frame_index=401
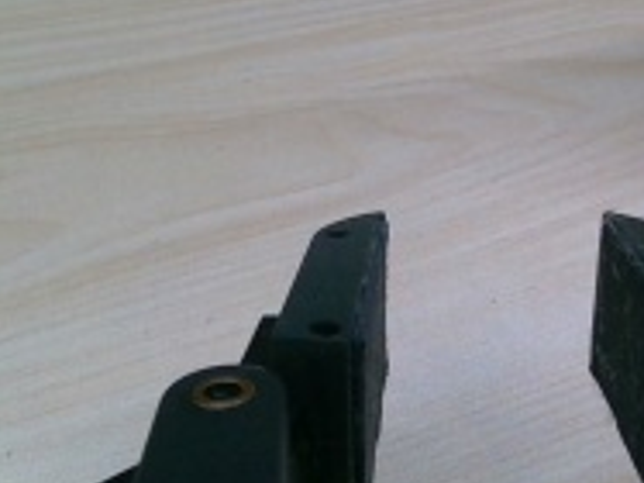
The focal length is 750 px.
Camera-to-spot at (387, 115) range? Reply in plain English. That's 209 mm.
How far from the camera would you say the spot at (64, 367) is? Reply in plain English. Roughly 165 mm.
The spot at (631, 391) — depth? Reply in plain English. About 92 mm.
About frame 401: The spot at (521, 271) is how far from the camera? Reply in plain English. 174 mm or so.
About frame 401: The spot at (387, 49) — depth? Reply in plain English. Estimated at 226 mm.
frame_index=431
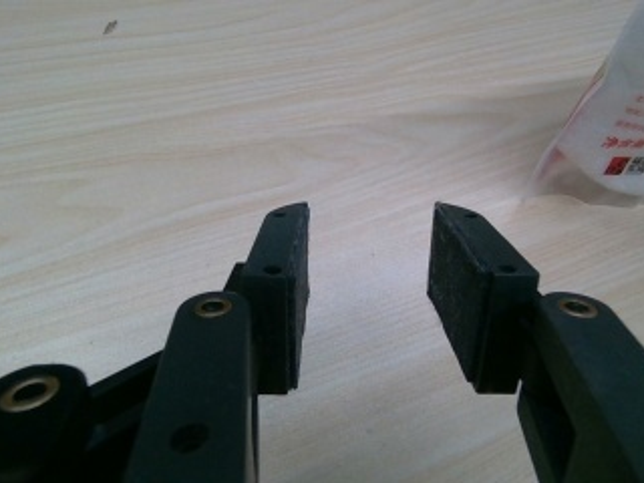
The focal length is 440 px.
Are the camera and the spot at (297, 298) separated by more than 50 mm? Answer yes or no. yes
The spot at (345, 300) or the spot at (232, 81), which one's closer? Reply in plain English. The spot at (345, 300) is closer to the camera.
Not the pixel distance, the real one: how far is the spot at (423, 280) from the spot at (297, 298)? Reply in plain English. It's about 95 mm.
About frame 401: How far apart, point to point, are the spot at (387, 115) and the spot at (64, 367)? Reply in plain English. Straight line: 104 mm.
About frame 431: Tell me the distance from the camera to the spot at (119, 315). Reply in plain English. Around 155 mm.
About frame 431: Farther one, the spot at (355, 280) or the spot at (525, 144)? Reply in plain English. Probably the spot at (525, 144).
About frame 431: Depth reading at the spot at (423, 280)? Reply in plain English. About 168 mm.
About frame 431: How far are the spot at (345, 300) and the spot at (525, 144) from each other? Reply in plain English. Around 132 mm.
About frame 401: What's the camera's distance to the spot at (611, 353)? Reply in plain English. 103 mm or so.
